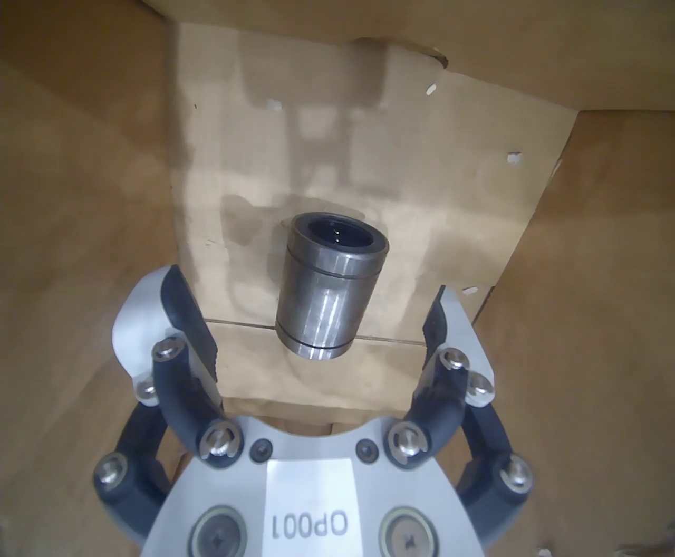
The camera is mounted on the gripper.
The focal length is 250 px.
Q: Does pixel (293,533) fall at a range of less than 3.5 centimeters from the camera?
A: no
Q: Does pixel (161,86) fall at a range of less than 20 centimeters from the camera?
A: yes
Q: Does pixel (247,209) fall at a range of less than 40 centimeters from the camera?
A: yes
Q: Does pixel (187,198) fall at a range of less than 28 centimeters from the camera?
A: yes
